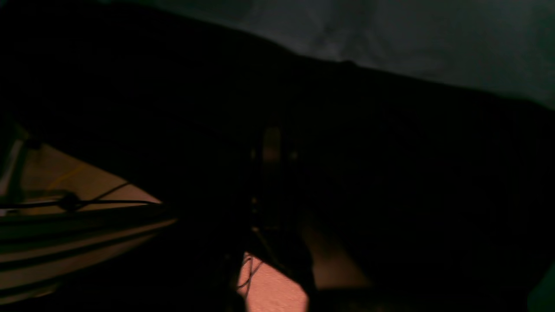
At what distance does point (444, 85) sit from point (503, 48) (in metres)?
0.06

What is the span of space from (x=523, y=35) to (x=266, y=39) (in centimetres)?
22.9

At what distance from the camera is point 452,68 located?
0.684 feet

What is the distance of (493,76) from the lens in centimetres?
20.2

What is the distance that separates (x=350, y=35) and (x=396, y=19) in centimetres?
4.4

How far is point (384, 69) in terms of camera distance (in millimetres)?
219

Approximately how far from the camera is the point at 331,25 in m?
0.23

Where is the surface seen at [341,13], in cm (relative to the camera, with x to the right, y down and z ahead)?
(6.2, -14.0, 23.3)

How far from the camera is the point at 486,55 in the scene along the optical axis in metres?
0.20

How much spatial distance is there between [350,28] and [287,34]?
2.46 inches

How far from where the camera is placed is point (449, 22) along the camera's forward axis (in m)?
0.21

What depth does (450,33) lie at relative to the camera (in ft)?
0.70

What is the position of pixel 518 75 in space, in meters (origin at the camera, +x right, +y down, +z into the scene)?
(0.204, -0.069, 0.198)

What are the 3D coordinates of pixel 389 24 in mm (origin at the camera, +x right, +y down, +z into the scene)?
(105, -124, 223)

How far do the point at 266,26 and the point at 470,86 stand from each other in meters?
0.20

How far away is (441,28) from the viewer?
0.21m

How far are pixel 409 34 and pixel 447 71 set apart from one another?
4.8cm

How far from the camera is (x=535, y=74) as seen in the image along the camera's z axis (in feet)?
0.64
